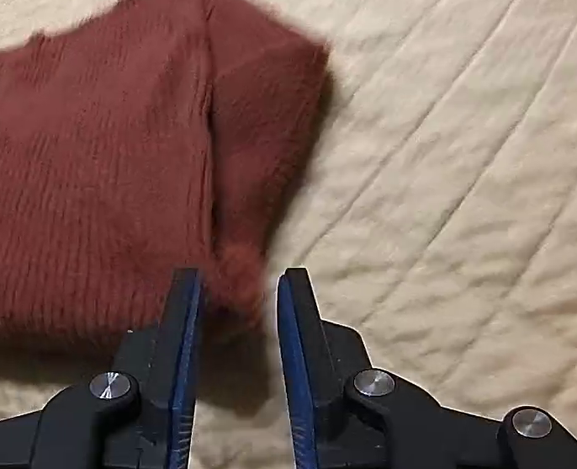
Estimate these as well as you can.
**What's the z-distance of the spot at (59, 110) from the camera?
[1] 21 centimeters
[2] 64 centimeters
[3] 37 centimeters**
[1] 21 centimeters

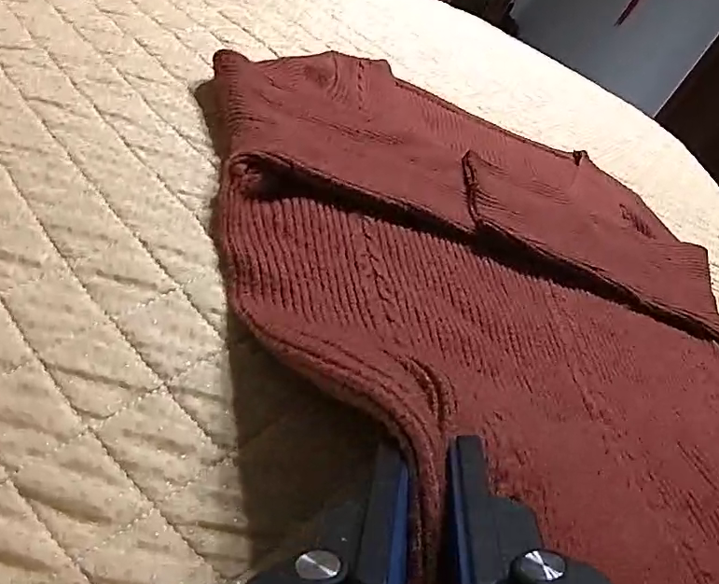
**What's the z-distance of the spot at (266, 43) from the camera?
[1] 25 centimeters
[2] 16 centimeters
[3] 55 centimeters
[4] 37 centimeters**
[4] 37 centimeters

